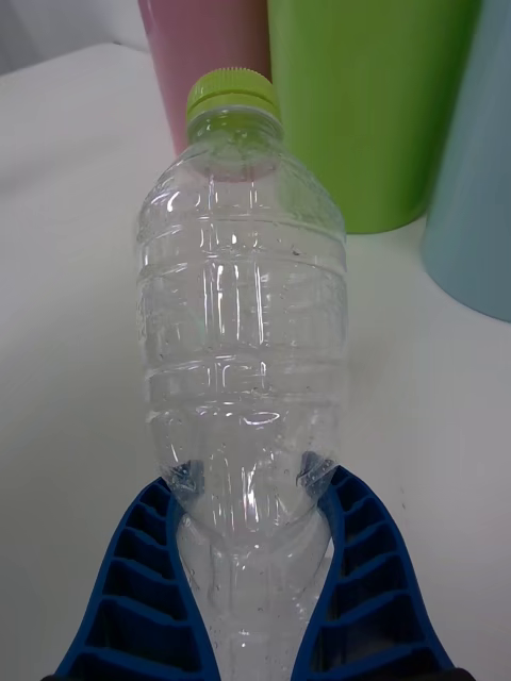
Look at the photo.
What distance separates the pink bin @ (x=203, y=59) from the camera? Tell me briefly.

The pink bin @ (x=203, y=59) has a depth from the camera of 385 mm.

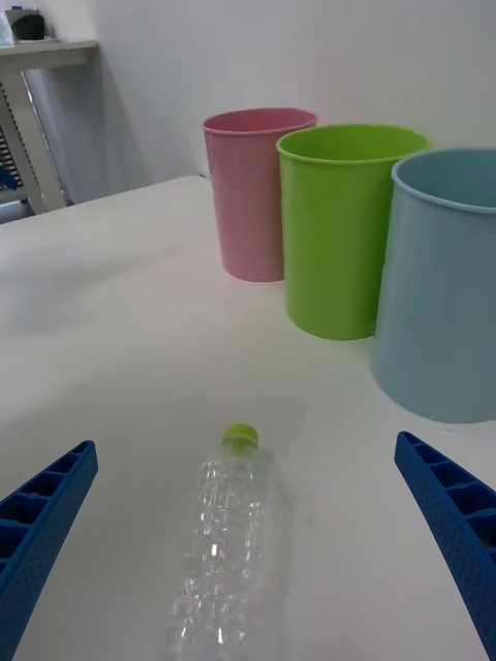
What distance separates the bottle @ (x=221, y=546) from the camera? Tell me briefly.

The bottle @ (x=221, y=546) has a depth from the camera of 274 mm.

